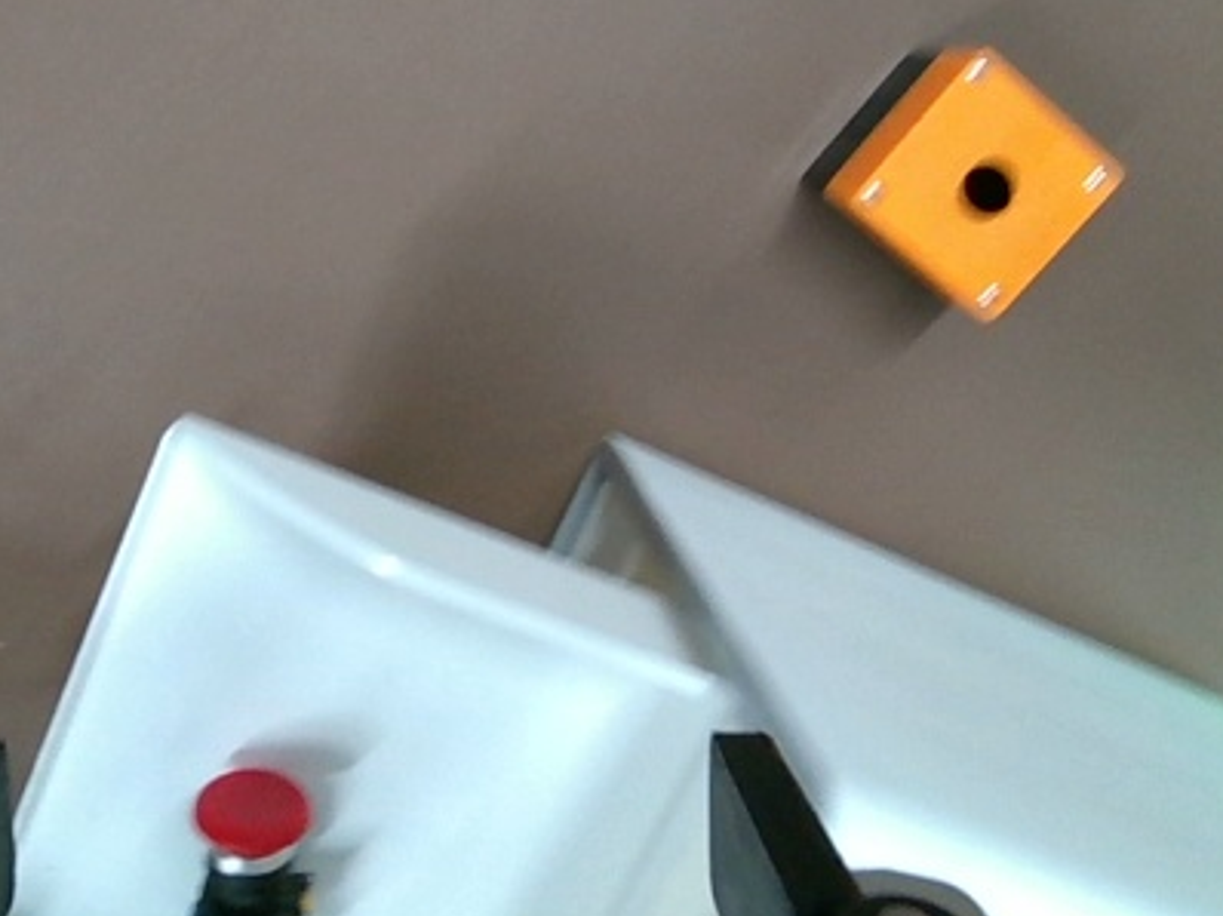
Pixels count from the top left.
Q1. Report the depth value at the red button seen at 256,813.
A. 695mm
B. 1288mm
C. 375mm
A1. C. 375mm

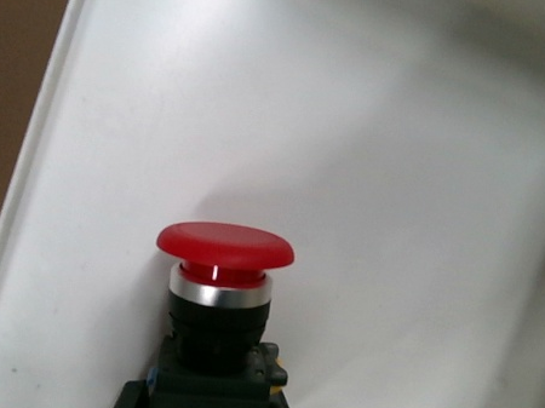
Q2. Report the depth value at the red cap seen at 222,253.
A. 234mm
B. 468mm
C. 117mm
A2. C. 117mm

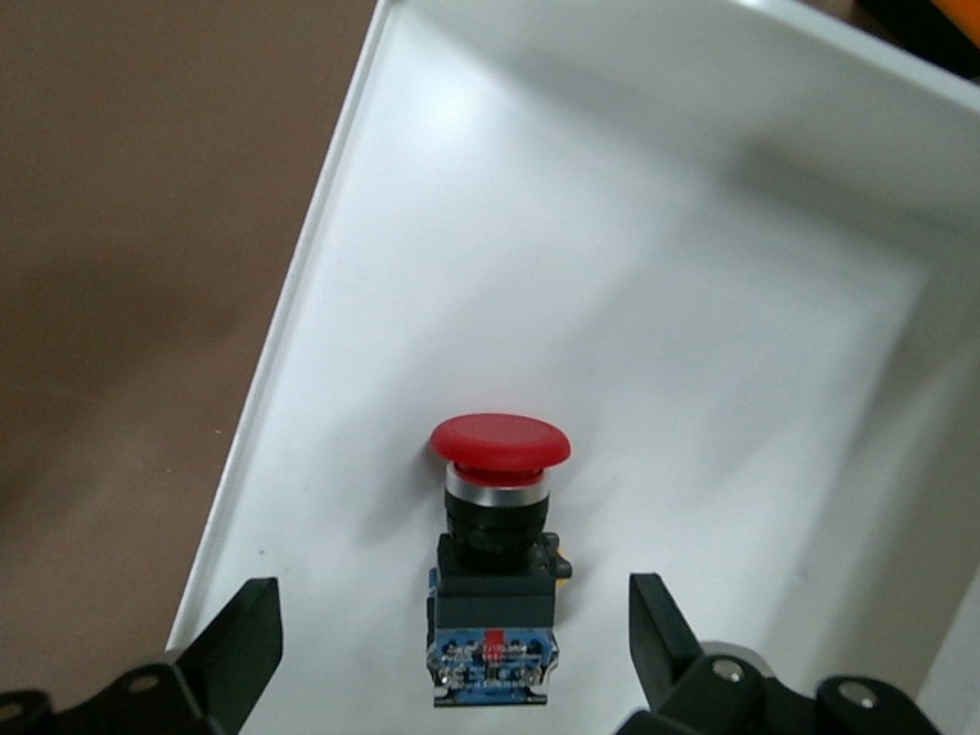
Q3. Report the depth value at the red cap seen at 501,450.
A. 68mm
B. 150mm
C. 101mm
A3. B. 150mm

